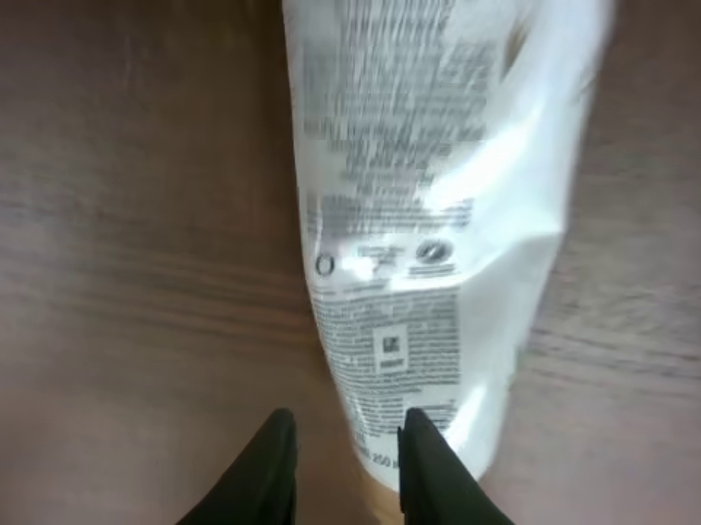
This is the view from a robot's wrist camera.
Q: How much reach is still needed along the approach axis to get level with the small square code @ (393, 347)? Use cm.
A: 3.5cm.
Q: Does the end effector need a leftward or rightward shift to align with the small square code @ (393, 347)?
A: Right.
